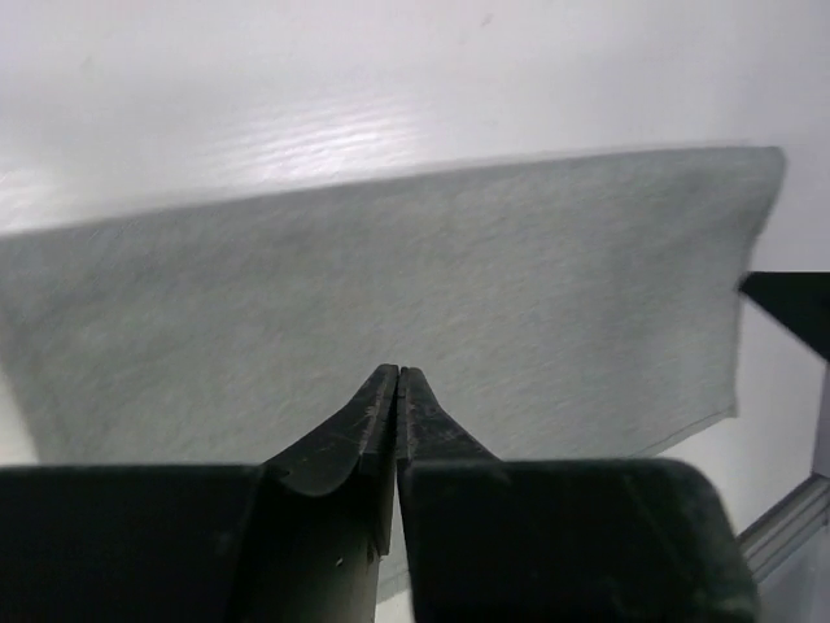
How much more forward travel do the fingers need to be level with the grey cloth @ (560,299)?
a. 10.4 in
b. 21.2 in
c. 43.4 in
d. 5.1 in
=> d
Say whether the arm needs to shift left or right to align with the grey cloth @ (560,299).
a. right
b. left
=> a
